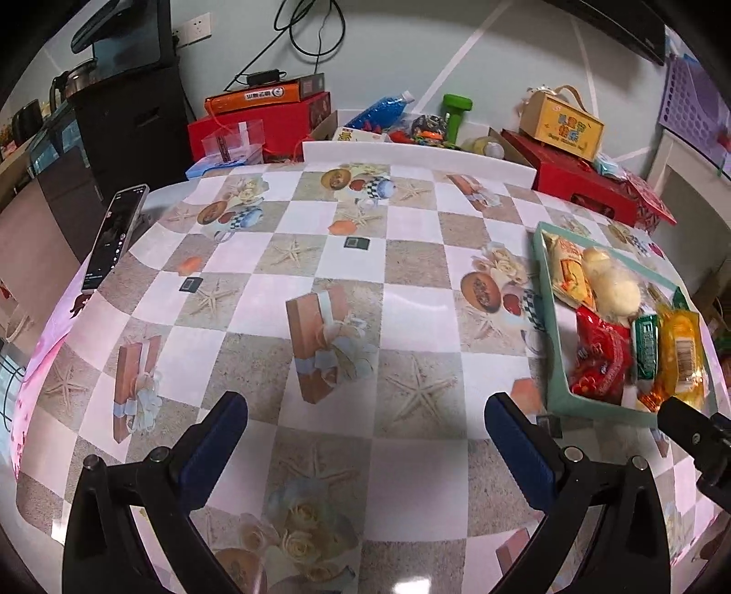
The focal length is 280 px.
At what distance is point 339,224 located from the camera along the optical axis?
30.3cm

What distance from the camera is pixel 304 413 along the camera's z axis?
0.174 m

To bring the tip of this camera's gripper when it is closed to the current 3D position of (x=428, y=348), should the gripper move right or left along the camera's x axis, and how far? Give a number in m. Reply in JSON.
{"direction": "right", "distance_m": 0.048}

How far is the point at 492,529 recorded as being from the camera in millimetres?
123

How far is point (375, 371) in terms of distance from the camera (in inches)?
7.66

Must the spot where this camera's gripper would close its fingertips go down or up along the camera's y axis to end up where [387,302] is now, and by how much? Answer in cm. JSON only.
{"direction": "up", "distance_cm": 4.5}

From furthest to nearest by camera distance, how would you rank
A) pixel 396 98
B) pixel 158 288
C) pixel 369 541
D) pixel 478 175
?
pixel 396 98 → pixel 478 175 → pixel 158 288 → pixel 369 541

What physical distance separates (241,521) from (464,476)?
142 millimetres

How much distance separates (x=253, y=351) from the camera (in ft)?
0.662

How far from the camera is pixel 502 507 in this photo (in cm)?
13.2

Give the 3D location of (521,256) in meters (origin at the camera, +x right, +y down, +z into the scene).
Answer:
(0.182, -0.067, 0.283)

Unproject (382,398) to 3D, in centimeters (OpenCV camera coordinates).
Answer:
(1.2, 5.6, 18.2)

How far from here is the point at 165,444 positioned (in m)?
0.151

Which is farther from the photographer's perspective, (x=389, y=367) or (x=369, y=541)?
(x=389, y=367)

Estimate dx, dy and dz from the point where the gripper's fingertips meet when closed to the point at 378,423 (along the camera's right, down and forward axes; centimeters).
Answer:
(0.9, 3.5, 4.1)

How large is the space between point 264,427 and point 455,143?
0.734 meters

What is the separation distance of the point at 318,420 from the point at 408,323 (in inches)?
4.00

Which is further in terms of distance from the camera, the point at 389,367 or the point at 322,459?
the point at 389,367

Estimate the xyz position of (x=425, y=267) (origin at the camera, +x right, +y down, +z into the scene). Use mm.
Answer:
(58, -46, 263)

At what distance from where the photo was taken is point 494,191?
1.173 feet

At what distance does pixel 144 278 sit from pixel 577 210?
64.4 cm

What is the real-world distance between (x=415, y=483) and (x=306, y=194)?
338mm

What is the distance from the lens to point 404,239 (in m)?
0.289

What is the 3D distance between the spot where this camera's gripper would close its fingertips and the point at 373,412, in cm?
5.4

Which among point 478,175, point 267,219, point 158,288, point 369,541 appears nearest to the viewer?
point 369,541

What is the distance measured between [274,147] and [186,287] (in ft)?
1.368

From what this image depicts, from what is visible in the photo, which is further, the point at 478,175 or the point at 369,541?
the point at 478,175
